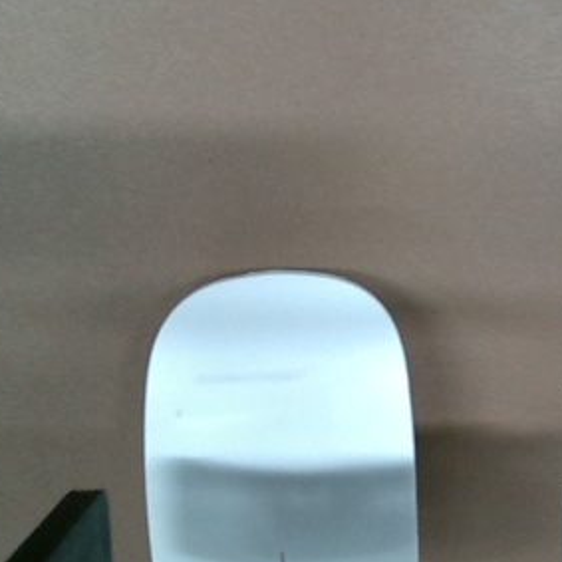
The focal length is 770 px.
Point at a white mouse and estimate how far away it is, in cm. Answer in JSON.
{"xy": [279, 420], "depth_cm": 16.6}
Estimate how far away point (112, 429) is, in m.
0.181
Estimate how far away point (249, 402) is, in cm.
16.6
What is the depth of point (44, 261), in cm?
17.5
